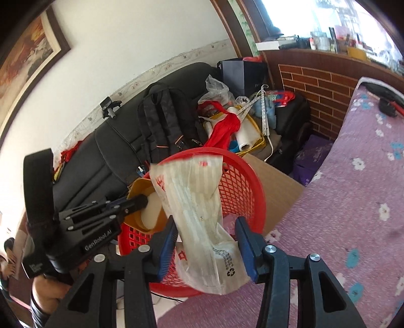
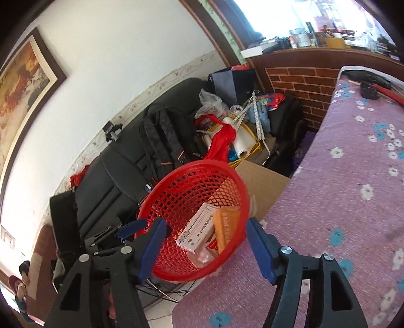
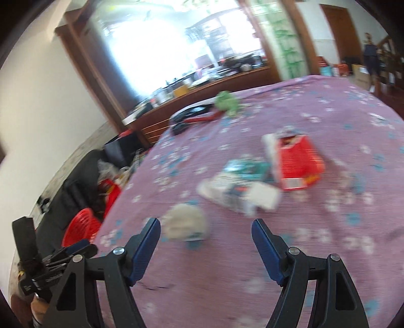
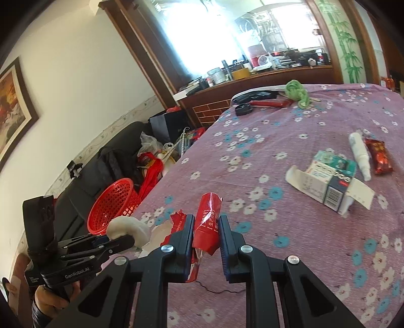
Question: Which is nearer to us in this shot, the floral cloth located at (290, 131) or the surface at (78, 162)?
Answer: The floral cloth located at (290, 131)

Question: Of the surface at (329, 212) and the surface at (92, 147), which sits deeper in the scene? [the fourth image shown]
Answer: The surface at (92, 147)

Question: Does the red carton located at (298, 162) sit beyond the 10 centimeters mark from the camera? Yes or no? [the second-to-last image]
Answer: Yes

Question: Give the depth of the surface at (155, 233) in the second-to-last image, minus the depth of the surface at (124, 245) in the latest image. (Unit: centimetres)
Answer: -7.3 centimeters

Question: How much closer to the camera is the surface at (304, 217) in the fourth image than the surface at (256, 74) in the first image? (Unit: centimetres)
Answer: 64.8 centimeters

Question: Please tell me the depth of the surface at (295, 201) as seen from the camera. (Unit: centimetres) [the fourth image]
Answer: 19.6 centimeters

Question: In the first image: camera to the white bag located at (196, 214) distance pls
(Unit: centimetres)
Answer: 10.4 centimeters

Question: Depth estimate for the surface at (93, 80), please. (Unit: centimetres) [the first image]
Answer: 76.0 centimeters

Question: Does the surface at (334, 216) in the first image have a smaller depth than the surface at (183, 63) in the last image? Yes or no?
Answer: Yes

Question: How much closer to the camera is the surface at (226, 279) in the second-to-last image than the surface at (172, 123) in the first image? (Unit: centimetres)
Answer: 52.2 centimeters

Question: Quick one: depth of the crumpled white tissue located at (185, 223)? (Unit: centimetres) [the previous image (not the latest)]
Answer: 19.8 centimeters

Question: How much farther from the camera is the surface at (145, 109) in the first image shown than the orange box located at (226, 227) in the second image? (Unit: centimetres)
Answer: 41.6 centimeters

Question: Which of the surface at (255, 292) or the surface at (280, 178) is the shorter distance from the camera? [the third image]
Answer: The surface at (255, 292)

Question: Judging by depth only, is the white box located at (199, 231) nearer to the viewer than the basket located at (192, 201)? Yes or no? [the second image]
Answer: Yes

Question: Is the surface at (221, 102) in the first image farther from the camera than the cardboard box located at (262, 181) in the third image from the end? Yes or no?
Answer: Yes

